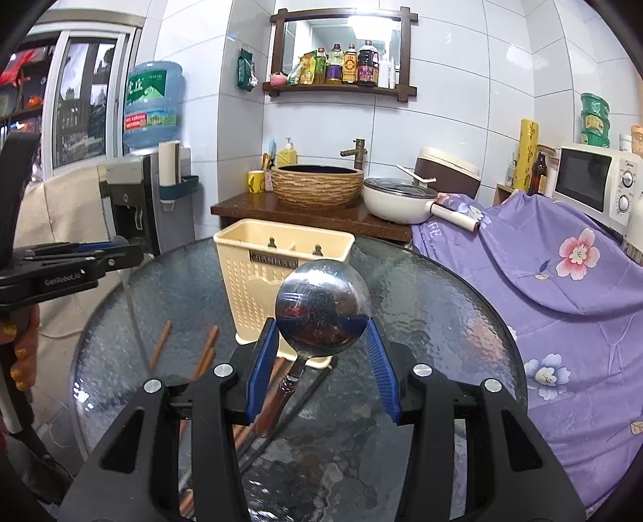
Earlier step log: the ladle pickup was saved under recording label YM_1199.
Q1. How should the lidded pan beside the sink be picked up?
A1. Grip it by its long side handle and keep it level so the lid doesn't slide off.

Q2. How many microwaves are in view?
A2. There is one microwave.

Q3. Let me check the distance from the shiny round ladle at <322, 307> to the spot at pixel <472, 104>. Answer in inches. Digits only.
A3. 52.6

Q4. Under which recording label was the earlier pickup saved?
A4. Label YM_1199

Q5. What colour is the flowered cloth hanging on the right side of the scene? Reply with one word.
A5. Purple

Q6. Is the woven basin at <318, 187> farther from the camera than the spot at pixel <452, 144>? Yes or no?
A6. no

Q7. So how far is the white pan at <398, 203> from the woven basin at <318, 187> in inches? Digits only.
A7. 11.2

